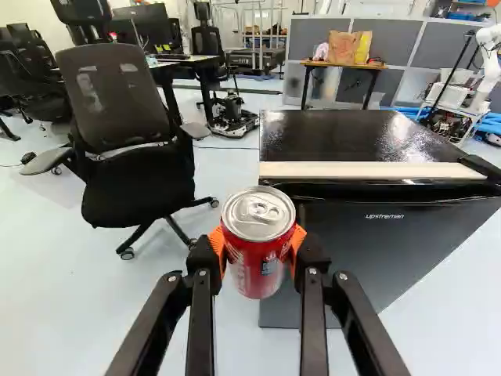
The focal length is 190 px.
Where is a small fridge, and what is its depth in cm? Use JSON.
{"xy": [390, 200], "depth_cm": 33.4}
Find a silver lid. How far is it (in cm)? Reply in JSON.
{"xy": [260, 213], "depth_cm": 14.3}
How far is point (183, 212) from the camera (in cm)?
137.6
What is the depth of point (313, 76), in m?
3.099
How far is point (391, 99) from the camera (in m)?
2.817
